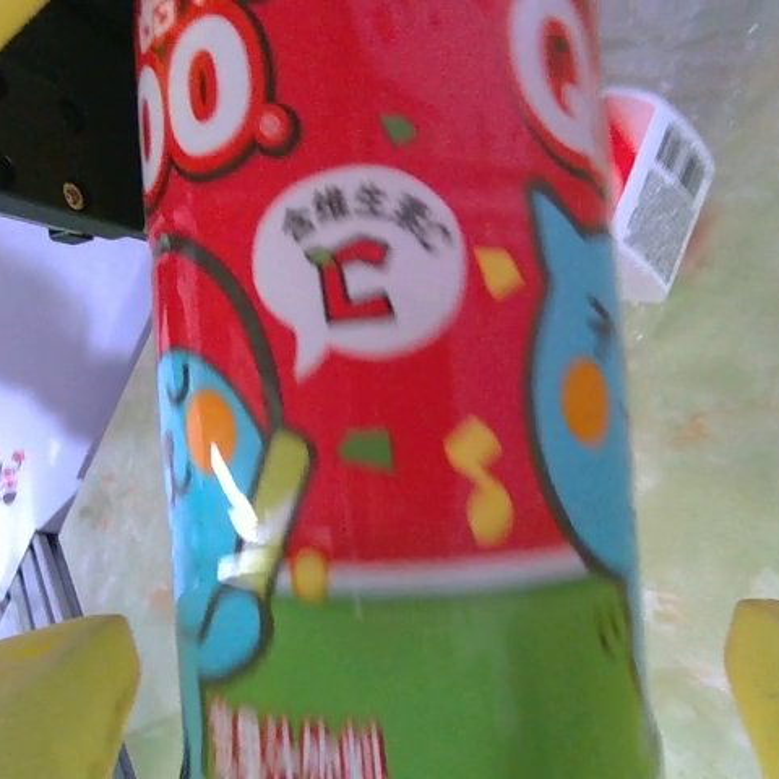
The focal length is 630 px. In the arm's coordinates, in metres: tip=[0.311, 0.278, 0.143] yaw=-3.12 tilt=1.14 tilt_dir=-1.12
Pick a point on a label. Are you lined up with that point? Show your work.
Label: at (382, 325)
Where the gripper would land if lowered vertically: (430, 638)
Offset right in the picture ≈ 0.029 m (as if seen from straight overhead; perspective puts the point's pixel left of the landing spot)
Offset up in the picture ≈ 0.023 m
Picture right, in the arm's axes = (cos(yaw), sin(yaw)) = (cos(-3.12), sin(-3.12)) = (-1.000, -0.022)
Picture up, in the arm's axes = (-sin(yaw), cos(yaw)) = (0.022, -1.000)
Move = offset right × picture right + offset up × picture up = 0.029 × (-1.000, -0.022) + 0.023 × (0.022, -1.000) = (-0.028, -0.024) m
New position = tip + move = (0.311, 0.278) + (-0.028, -0.024) = (0.283, 0.254) m
Length of the move = √((-0.028)² + (-0.024)²) = 0.037 m
Lined up (within 0.02 m)? 0.037 ≥ 0.02, so no
